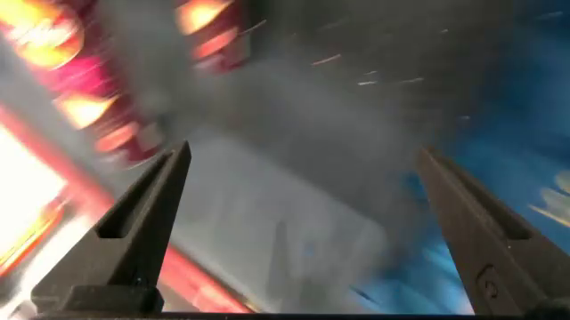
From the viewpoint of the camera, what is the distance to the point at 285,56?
0.423 meters

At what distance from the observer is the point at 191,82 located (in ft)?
1.315

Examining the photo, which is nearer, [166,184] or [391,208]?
[166,184]

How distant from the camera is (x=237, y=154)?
34.0cm

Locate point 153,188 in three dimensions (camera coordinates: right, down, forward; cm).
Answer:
(-4.1, 0.9, 9.0)

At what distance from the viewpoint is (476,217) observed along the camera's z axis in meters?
0.081

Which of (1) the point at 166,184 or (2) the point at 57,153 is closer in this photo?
(1) the point at 166,184

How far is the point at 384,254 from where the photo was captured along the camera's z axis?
0.926 ft

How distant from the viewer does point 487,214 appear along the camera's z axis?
82mm

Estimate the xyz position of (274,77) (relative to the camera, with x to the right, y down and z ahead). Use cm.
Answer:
(-1.2, -11.5, 40.7)

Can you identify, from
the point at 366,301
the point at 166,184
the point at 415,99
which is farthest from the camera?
the point at 415,99

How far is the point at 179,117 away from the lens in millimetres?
367

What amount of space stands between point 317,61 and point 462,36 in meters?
0.179

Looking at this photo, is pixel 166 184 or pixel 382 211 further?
pixel 382 211

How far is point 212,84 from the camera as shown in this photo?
399 mm

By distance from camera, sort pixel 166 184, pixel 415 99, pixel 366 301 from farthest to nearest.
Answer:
pixel 415 99 → pixel 366 301 → pixel 166 184

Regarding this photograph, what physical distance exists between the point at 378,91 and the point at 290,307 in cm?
28.5

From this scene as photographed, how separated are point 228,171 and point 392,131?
0.207m

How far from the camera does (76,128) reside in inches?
13.96

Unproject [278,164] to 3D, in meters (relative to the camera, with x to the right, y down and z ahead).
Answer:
(-0.006, 0.007, 0.334)

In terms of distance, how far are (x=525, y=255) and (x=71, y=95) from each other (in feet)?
1.016

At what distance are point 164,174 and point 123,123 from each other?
235mm

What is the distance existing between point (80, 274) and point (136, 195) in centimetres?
2.8
